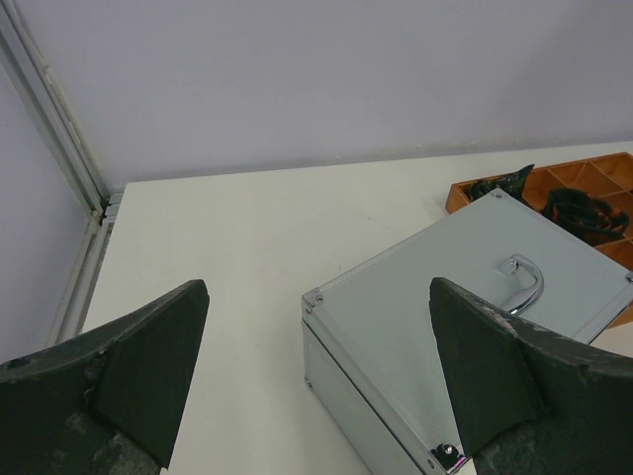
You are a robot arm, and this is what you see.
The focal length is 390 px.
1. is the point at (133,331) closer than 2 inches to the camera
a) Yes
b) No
b)
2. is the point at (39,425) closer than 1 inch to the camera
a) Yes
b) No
b)
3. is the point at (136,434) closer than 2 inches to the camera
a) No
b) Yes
a)
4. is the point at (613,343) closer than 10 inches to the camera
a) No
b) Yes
a)
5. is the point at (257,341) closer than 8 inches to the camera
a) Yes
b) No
b)
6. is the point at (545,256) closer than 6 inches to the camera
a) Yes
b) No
b)
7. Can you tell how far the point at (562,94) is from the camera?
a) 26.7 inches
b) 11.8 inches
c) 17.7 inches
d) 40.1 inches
a)
